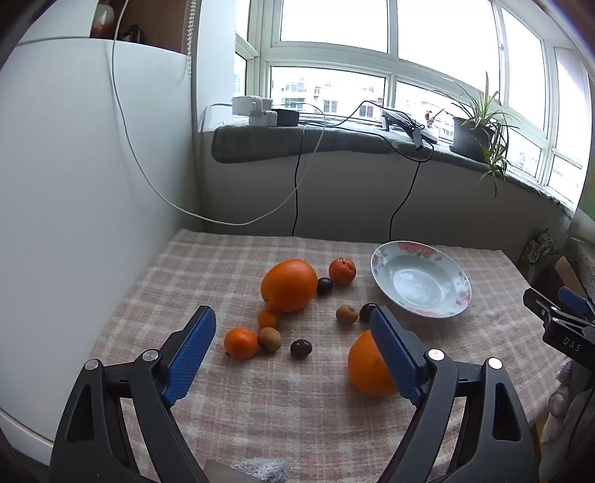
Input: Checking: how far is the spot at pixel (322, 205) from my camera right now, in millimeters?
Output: about 538 mm
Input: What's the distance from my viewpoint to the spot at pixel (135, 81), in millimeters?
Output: about 223 mm
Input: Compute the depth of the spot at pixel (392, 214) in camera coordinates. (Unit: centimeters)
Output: about 54.0 cm
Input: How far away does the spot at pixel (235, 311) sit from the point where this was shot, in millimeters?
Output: about 291 mm
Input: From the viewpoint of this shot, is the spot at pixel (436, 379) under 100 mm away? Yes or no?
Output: yes
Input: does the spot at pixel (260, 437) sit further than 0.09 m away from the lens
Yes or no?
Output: yes
